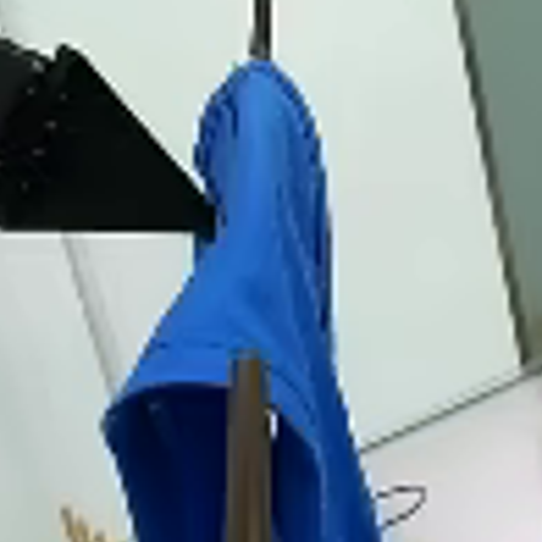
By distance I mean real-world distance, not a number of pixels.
Q1. How far is the spot at <456, 301> to the spot at <472, 478>?
A1. ~230mm

Q2. Is the spot at <124, 323> nearer the camera than the spot at <456, 301> is? True or false?
A2. true

Q3. Next: the spot at <423, 500> or the spot at <522, 356>, which is closer to the camera?
A3. That's the spot at <423, 500>.

